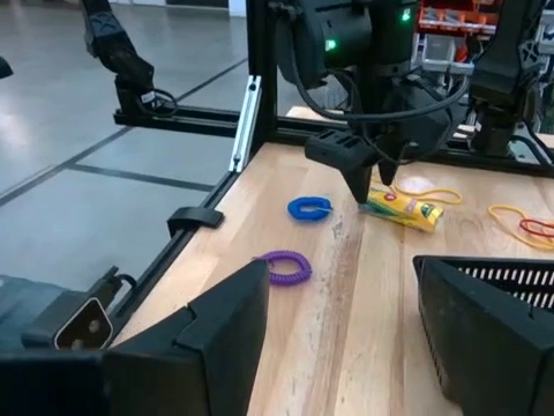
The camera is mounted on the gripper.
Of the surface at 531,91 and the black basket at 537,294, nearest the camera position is the black basket at 537,294.
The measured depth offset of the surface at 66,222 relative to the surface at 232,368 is 182.1 centimeters.
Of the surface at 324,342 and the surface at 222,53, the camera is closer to the surface at 324,342.
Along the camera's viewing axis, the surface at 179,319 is 7.0 centimeters out.
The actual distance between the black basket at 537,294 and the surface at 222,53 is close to 430.2 centimeters.
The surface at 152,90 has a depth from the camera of 68.7 centimeters.
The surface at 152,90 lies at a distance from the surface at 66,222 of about 147.4 centimeters.
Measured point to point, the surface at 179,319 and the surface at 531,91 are 57.1 centimeters apart.
